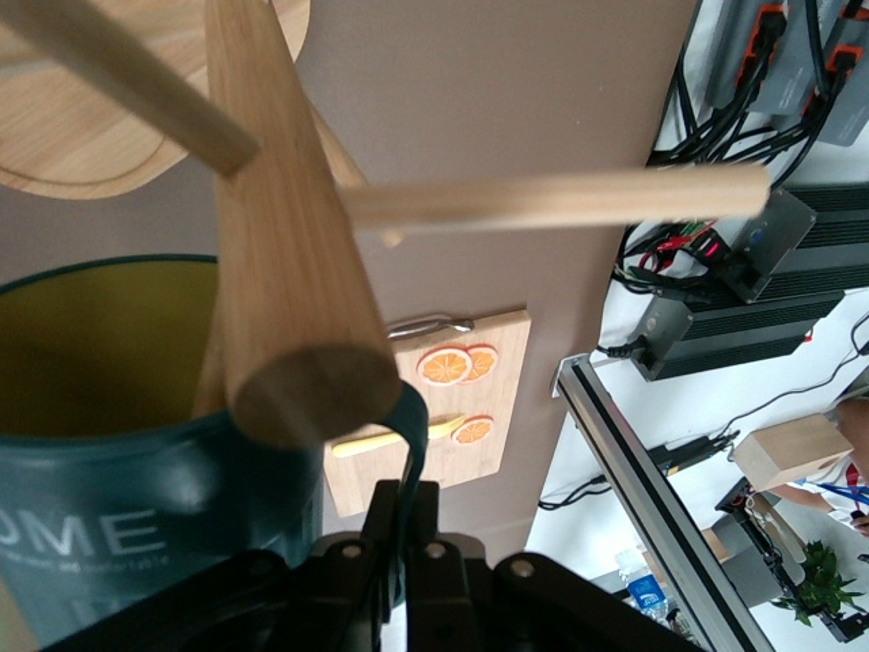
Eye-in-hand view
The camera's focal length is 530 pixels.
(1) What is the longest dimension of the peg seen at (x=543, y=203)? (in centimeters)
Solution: Approximately 7.5 cm.
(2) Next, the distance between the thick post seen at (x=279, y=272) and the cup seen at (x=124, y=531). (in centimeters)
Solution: Approximately 6.0 cm.
